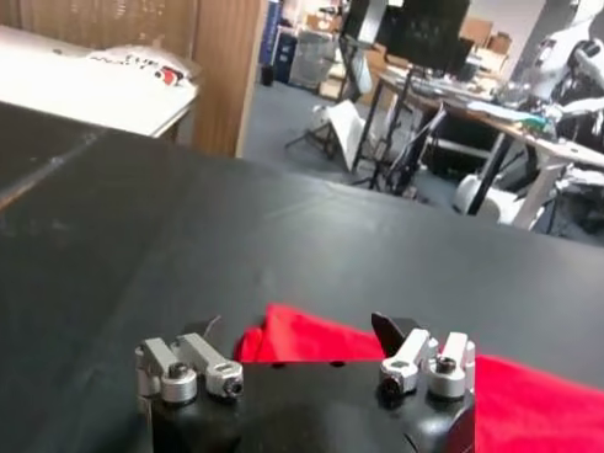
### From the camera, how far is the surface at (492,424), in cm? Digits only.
26.0

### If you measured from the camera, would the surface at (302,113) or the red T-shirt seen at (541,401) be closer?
red T-shirt seen at (541,401)

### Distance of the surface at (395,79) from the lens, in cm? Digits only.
303.5

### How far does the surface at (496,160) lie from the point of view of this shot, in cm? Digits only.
237.0

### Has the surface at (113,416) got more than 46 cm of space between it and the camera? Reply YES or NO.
NO

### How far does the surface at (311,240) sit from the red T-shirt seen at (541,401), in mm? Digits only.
244

